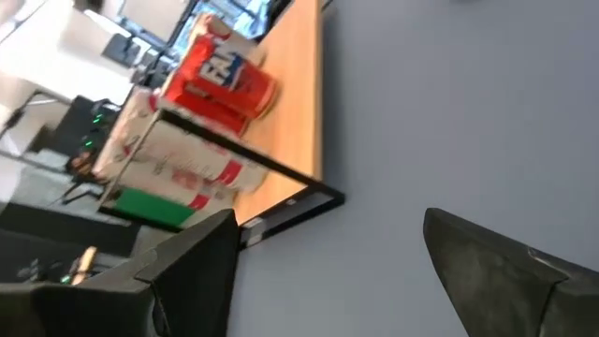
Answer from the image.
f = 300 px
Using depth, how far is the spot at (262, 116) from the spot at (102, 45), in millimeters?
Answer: That's roughly 3995 millimeters.
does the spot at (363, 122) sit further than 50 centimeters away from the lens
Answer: No.
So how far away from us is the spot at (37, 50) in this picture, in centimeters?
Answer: Maybe 327.5 centimeters.
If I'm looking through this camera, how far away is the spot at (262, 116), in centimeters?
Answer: Approximately 44.4 centimeters.
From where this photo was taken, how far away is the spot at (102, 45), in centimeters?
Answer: Its depth is about 345.1 centimeters.
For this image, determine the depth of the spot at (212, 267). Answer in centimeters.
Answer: Maybe 8.6 centimeters.
